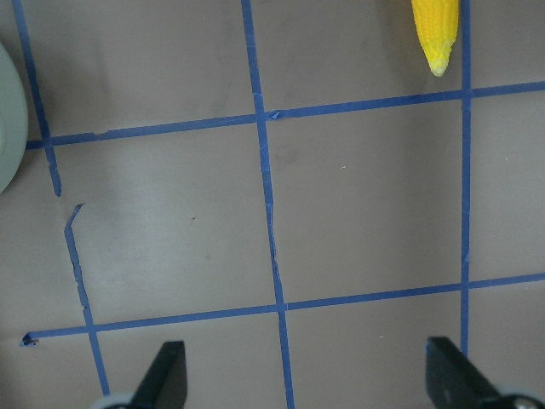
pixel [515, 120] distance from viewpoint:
47 centimetres
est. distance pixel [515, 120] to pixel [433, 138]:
10 centimetres
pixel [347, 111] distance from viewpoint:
46 centimetres
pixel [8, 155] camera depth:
42 centimetres
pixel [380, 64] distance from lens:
44 centimetres
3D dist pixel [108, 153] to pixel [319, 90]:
25 centimetres
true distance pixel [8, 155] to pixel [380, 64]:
42 centimetres
